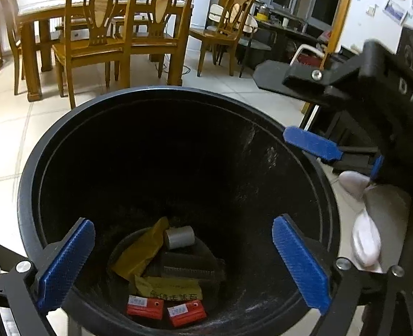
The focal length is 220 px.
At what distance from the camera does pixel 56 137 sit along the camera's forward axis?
16.6 centimetres

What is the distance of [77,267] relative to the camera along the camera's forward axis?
82 mm

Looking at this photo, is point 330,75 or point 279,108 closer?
point 330,75

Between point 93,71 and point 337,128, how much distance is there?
7.536ft

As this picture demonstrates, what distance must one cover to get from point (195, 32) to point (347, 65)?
8.213ft

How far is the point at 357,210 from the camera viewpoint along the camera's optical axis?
129.7 centimetres

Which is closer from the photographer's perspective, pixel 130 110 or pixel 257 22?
pixel 130 110

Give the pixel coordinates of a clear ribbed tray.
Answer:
(188, 269)

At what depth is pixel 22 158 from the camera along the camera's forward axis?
96.2cm

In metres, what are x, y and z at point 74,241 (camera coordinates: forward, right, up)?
(0.083, -0.057, -0.034)

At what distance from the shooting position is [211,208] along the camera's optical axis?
35.8 cm

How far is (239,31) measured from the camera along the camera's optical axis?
84.58 inches

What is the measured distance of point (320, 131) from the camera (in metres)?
1.804

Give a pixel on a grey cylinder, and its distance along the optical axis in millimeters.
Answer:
(180, 238), 372 millimeters

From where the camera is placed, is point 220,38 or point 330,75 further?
point 220,38

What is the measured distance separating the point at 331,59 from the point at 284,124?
0.755 m

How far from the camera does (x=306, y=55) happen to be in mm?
2485

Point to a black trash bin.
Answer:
(152, 96)

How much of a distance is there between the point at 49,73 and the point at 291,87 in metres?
2.465

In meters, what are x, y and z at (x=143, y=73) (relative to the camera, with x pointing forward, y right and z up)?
(2.022, -0.606, 0.934)
